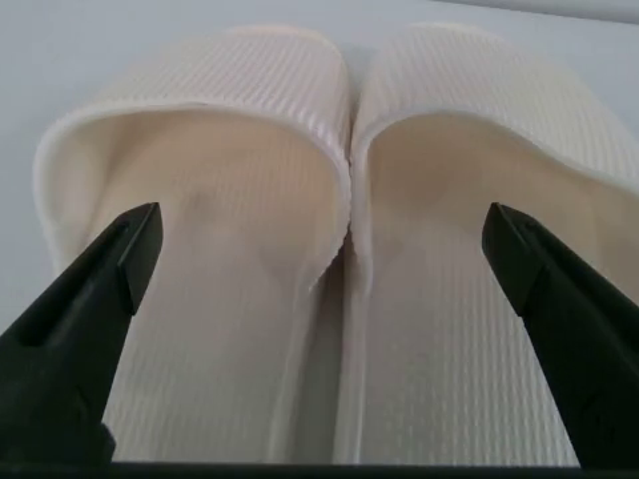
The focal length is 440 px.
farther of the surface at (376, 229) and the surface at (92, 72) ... The surface at (92, 72).
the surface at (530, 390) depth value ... 14.4 cm.
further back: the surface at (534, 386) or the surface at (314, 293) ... The surface at (314, 293).
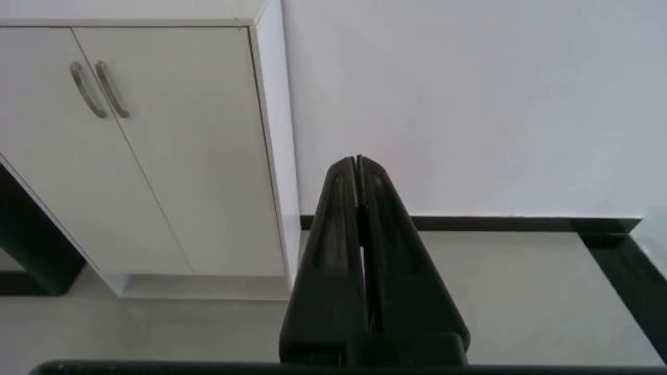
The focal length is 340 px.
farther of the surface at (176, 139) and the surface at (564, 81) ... The surface at (564, 81).
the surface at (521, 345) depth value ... 96.9 cm.
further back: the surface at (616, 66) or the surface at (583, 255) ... The surface at (583, 255).
